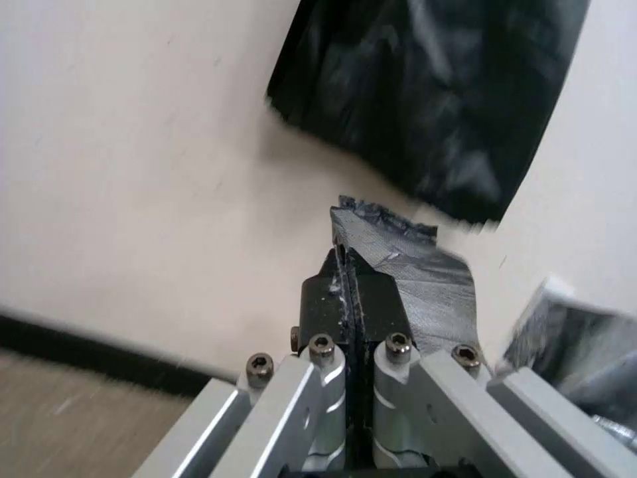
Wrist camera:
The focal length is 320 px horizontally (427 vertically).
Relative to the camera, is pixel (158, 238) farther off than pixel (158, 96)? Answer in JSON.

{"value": true}

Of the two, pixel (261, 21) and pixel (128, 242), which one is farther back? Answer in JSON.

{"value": "pixel (128, 242)"}

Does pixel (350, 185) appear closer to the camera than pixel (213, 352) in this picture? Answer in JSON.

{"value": true}

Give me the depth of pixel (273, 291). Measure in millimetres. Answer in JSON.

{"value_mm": 438}

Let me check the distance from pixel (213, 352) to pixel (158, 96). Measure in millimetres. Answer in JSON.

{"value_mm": 278}

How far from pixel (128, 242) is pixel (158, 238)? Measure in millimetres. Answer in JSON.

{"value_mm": 37}

